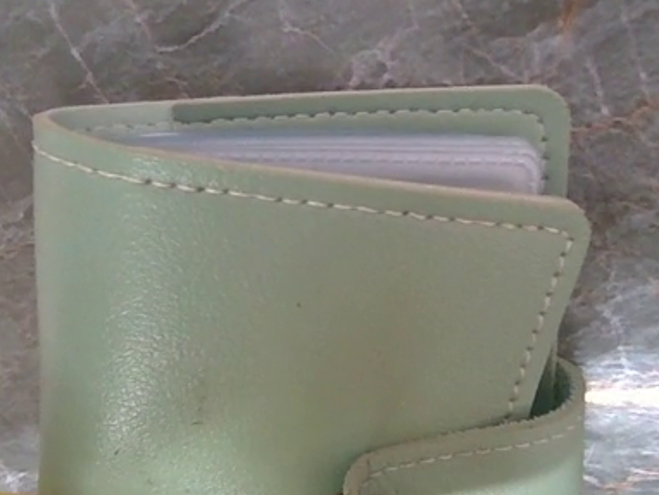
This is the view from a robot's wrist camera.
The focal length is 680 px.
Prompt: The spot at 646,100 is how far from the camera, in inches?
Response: 3.6 in

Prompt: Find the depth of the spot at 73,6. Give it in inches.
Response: 4.6 in

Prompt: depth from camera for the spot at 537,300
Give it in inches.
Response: 3.4 in

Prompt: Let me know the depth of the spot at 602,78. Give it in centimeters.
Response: 9.3 cm

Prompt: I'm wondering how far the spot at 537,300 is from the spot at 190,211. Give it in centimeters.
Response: 4.6 cm

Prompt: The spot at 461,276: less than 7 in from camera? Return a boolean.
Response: True

